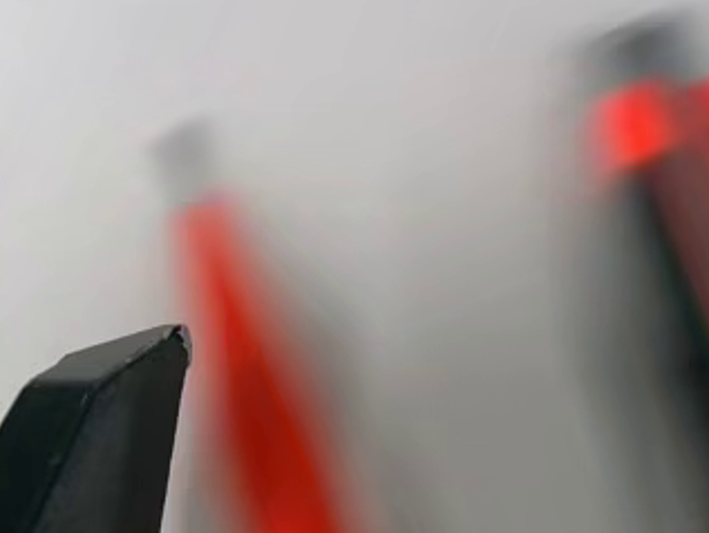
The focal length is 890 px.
Input: What's the range from the camera to the spot at column 638, row 290?
(a) 10 cm
(b) 23 cm
(c) 35 cm
(d) 15 cm
Output: (d)
Input: Can you tell how far the spot at column 698, row 155 is from the camera?
(a) 9 cm
(b) 28 cm
(c) 16 cm
Output: (c)
Input: What's the distance between the spot at column 698, row 155 and the spot at column 365, row 395?
(a) 15 cm
(b) 5 cm
(c) 11 cm
(d) 8 cm
Output: (d)
Input: how about the spot at column 361, row 361, is it farther than 29 cm from the camera
(a) Yes
(b) No
Output: (b)
Input: How far is the spot at column 361, row 505 from me, looking through this camera?
(a) 8 cm
(b) 13 cm
Output: (b)
Input: Find the distance between the spot at column 320, row 312 and the camera.
(a) 23 cm
(b) 15 cm
Output: (b)
